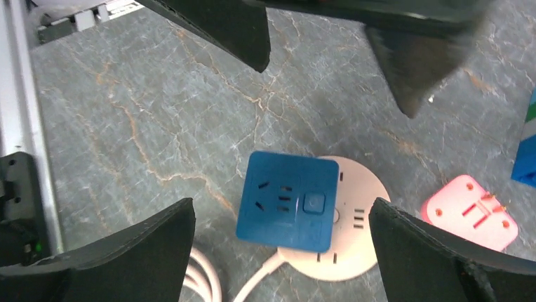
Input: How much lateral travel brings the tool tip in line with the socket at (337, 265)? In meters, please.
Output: 0.042 m right
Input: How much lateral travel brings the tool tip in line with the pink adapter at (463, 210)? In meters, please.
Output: 0.150 m right
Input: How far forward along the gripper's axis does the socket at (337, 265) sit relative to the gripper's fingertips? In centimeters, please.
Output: 1.0 cm
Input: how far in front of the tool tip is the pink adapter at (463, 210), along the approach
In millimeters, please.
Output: 51 mm
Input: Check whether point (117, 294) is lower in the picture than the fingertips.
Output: yes
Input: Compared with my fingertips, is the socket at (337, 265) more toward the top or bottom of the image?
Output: bottom
